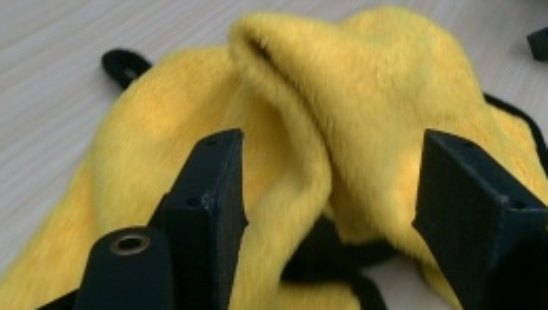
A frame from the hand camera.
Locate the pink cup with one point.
Can't see any pink cup.
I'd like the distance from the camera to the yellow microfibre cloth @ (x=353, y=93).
About 16 cm.
